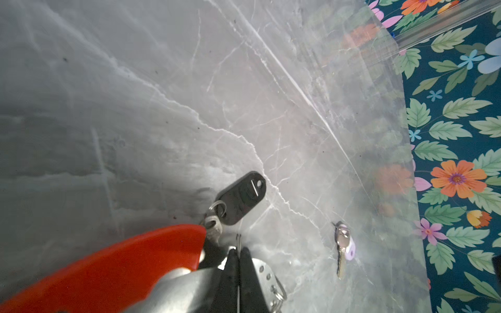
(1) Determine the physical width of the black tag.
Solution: 24 millimeters
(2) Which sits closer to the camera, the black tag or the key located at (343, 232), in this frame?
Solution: the black tag
